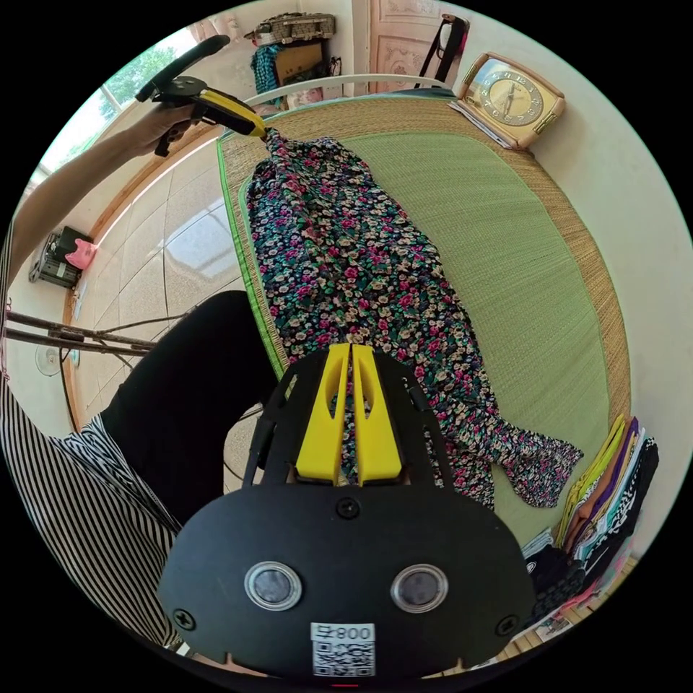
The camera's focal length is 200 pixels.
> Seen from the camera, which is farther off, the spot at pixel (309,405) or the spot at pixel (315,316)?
The spot at pixel (315,316).
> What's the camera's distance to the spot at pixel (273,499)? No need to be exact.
5 centimeters.
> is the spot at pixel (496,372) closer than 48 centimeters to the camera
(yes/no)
Yes.
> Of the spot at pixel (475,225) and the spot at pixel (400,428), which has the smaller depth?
The spot at pixel (400,428).
